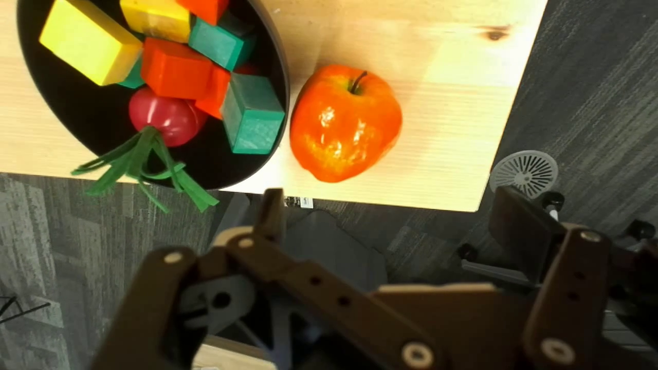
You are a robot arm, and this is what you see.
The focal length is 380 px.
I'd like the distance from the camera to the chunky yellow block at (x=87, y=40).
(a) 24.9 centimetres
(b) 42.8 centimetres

a

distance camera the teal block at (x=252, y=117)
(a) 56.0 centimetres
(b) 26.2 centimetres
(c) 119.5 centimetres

b

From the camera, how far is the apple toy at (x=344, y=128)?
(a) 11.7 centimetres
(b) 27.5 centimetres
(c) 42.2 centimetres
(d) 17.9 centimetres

b

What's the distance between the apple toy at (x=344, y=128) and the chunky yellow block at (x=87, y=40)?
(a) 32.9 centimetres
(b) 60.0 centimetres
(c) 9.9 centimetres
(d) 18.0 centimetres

d

